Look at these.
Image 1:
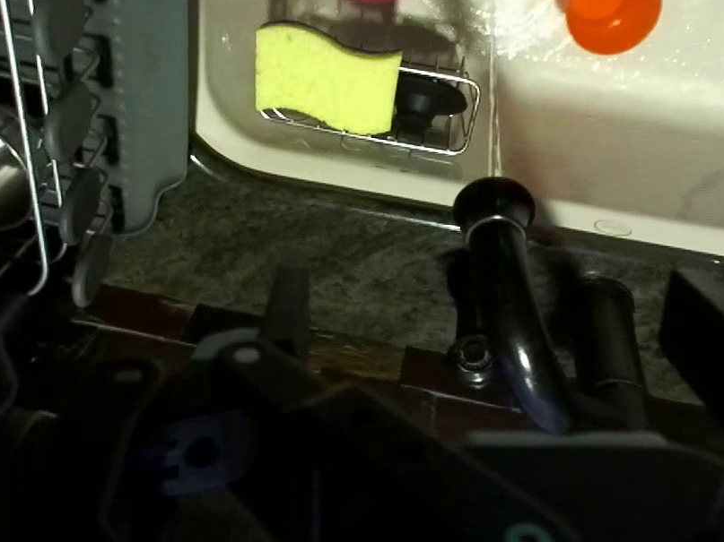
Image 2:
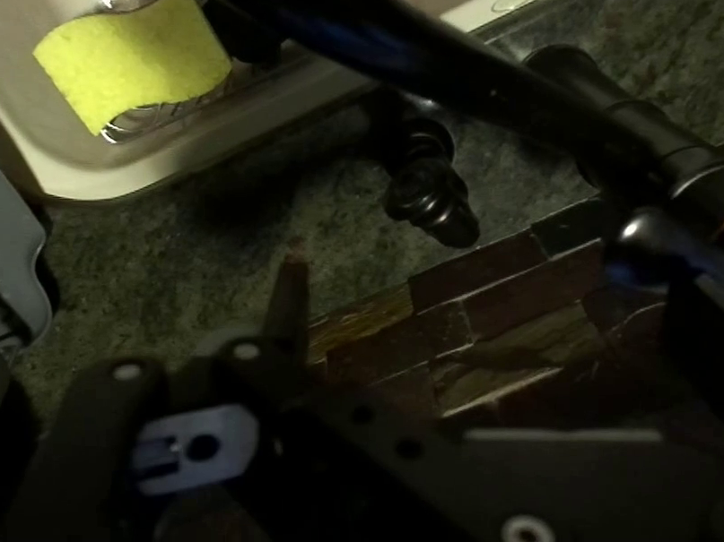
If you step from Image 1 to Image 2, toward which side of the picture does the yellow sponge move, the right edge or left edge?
left edge
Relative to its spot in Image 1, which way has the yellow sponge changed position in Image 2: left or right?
left
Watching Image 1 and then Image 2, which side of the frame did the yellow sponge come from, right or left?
right
